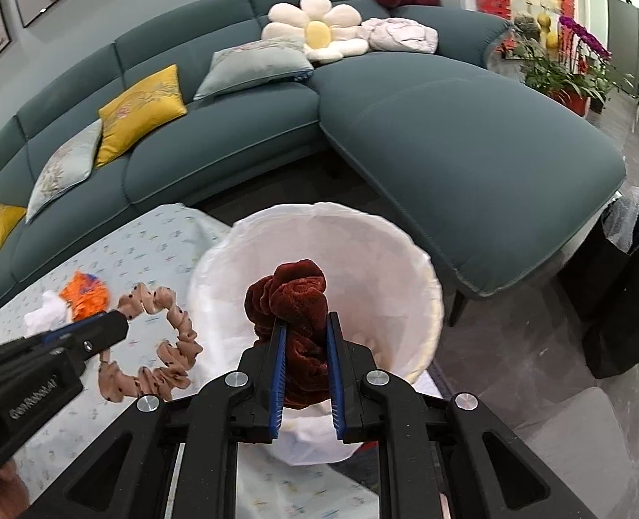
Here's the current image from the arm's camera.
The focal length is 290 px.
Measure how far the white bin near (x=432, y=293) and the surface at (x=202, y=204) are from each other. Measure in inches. I get 43.1 in.
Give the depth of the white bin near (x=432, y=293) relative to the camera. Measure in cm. Its depth is about 25.1 cm.
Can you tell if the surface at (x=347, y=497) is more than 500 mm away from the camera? No.
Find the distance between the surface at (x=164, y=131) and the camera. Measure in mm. Somewhere near 831 mm.
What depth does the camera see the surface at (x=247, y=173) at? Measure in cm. That's 93.9 cm.
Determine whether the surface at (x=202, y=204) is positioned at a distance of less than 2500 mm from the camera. Yes.
